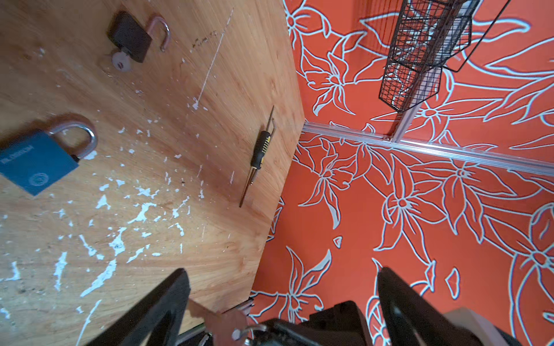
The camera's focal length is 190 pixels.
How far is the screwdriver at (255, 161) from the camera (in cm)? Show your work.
Actual size ≈ 24.5 cm
Edges: (239, 204), (272, 118)
Apparent size = sqrt((272 - 239)^2 + (204 - 118)^2) = 92 px
Distance from the camera = focal length * actual size / apparent size = 190 * 24.5 / 92 = 50.6 cm
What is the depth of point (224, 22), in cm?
31.7
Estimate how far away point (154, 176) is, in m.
0.257
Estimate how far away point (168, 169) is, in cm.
27.5
